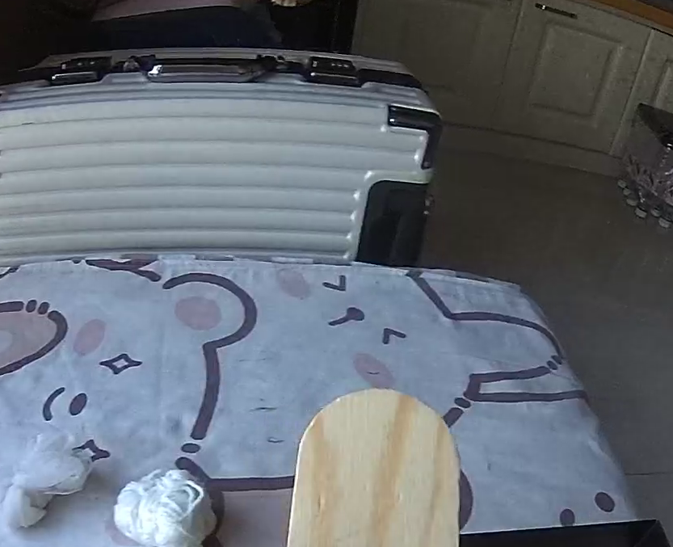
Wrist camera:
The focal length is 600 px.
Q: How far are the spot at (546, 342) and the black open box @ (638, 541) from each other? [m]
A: 0.266
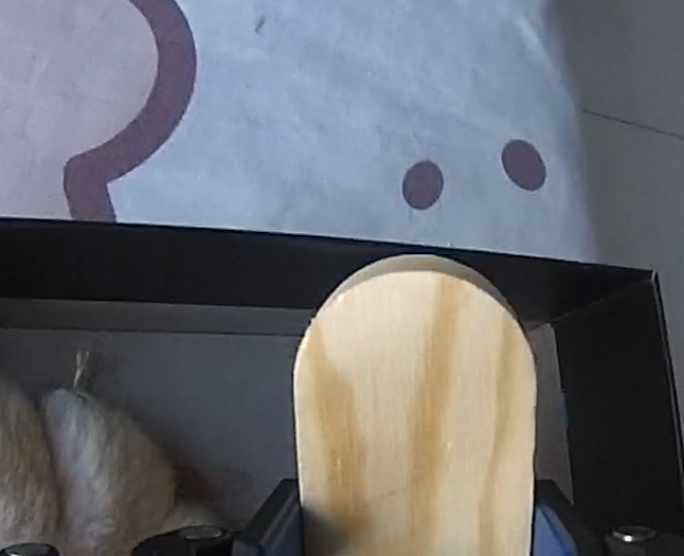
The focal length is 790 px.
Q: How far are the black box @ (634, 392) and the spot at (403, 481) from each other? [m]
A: 0.086
